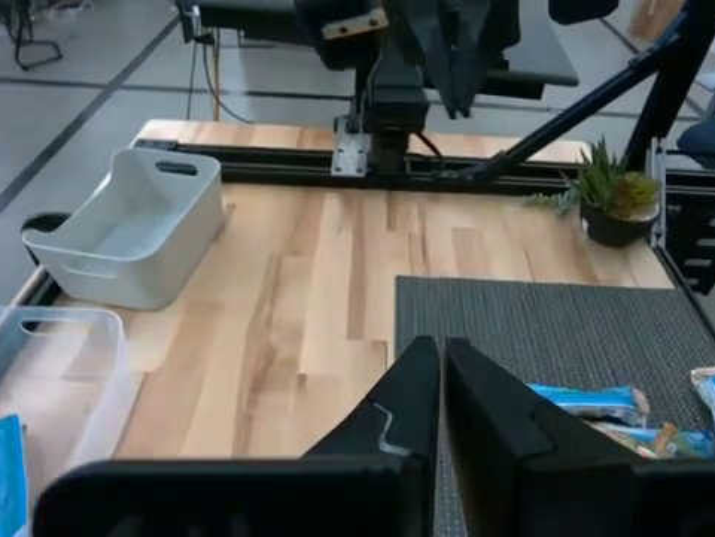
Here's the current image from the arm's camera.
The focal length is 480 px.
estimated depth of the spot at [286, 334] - 512 millimetres.
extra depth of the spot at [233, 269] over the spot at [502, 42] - 296 millimetres.
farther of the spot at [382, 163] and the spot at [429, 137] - The spot at [429, 137].
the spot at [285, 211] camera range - 667 millimetres.
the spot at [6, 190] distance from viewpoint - 2116 millimetres.
